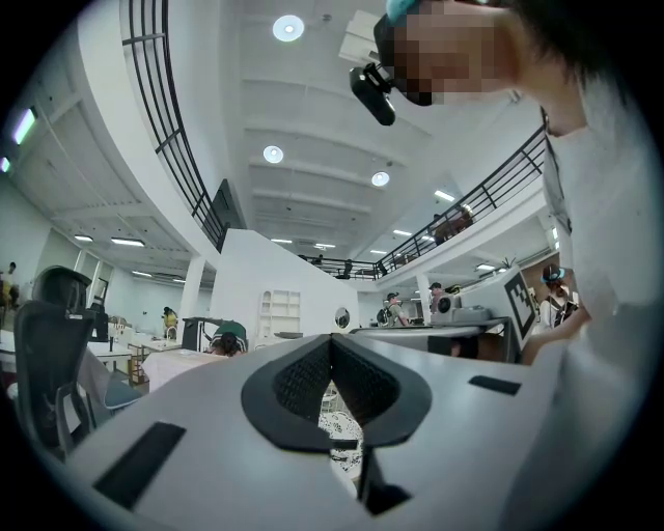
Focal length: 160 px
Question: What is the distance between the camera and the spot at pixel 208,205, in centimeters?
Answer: 284.5

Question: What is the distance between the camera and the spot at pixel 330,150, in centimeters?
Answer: 361.5

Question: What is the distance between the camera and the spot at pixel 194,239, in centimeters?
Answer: 226.3

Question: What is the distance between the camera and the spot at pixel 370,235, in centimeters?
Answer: 658.6

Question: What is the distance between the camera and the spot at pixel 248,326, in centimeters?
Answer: 295.3

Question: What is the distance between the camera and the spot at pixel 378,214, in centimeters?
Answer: 560.2

